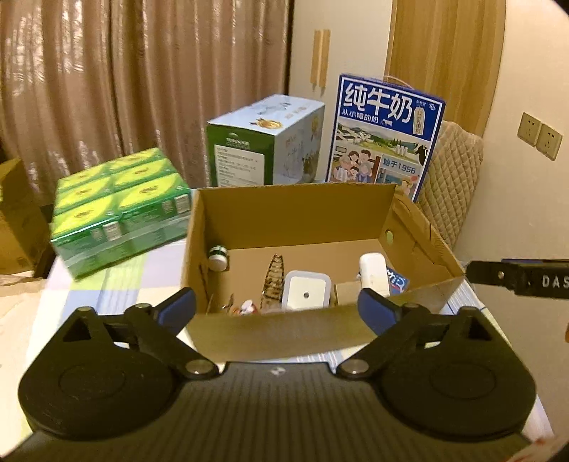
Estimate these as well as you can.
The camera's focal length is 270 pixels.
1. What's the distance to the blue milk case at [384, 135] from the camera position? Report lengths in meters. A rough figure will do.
0.50 meters
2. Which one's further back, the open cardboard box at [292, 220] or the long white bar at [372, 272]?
the open cardboard box
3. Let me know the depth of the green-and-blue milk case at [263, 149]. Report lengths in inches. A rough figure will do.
15 inches
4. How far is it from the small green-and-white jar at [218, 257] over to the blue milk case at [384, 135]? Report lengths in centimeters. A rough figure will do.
41 centimeters
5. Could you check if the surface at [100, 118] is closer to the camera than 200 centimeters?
yes
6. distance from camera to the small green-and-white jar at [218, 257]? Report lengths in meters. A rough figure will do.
0.41 meters
